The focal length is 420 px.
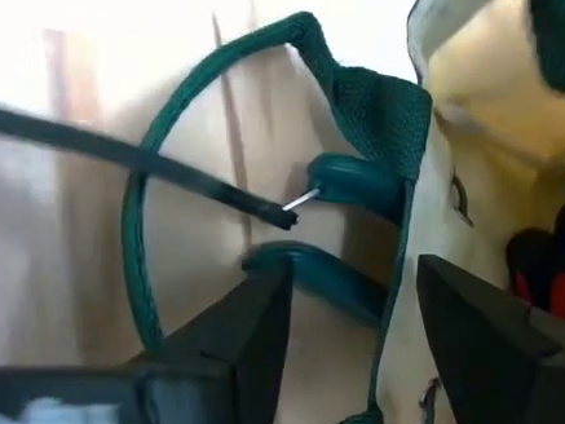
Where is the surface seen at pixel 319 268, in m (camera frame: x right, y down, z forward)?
(0.011, 0.016, 0.120)

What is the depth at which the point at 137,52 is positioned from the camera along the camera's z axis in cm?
10.8

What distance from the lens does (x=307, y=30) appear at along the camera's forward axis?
127 millimetres

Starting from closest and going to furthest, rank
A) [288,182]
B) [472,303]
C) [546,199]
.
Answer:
[472,303] < [288,182] < [546,199]

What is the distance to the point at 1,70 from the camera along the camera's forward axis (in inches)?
3.64

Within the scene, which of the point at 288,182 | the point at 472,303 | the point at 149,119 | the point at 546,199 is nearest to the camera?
the point at 472,303

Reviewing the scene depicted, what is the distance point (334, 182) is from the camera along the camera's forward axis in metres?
0.12

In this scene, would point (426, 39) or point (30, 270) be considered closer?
point (30, 270)

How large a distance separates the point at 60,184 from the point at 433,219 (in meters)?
0.10

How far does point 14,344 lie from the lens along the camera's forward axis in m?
0.09

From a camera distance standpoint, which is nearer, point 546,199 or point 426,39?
point 426,39

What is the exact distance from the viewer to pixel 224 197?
4.48 inches

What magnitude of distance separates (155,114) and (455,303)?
8.3 centimetres

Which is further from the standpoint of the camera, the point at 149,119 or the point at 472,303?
the point at 149,119

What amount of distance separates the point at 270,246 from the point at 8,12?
0.08m

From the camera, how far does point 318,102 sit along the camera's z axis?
0.14m

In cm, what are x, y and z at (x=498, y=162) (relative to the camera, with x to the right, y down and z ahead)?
(8.5, -2.0, 15.7)

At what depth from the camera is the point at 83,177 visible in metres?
0.10

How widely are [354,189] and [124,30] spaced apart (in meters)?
0.07

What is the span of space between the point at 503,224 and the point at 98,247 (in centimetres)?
14.1

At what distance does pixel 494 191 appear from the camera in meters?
0.16

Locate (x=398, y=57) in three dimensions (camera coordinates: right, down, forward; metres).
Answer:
(0.047, -0.062, 0.164)

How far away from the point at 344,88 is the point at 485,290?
0.231 feet
